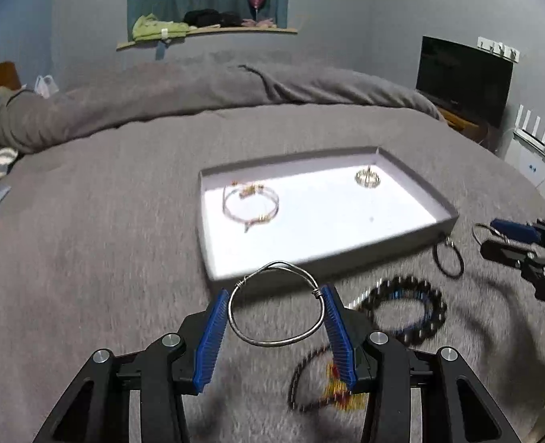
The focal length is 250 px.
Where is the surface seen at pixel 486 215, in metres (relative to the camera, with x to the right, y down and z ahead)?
(0.349, -0.014, 0.290)

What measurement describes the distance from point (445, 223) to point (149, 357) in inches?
11.71

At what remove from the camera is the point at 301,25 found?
1.811 metres

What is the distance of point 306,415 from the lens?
12.5 cm

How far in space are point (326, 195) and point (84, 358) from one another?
33.5cm

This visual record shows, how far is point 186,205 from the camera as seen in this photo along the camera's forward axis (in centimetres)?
31.1

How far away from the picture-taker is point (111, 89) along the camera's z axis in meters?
0.670

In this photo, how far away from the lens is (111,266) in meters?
0.227

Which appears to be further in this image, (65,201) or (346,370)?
(65,201)

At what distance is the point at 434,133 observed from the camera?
58.9cm

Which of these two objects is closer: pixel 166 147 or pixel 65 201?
pixel 65 201

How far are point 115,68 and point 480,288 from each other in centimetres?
247.4

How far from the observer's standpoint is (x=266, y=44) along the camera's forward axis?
1860mm

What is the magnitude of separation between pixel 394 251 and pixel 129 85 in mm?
924

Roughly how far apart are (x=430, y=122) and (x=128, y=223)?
35.69 inches

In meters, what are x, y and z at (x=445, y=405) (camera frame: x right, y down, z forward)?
(0.047, 0.049, 0.040)

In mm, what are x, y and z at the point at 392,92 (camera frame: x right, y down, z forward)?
(449, -495, 763)

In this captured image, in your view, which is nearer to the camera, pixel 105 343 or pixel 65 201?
pixel 105 343

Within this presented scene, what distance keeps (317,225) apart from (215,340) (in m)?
0.211

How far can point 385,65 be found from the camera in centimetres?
173.7

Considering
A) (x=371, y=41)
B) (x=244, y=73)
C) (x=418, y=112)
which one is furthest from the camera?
(x=371, y=41)

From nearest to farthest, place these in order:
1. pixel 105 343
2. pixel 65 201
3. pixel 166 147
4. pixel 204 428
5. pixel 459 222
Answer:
pixel 204 428, pixel 105 343, pixel 459 222, pixel 65 201, pixel 166 147

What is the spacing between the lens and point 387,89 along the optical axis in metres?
0.760
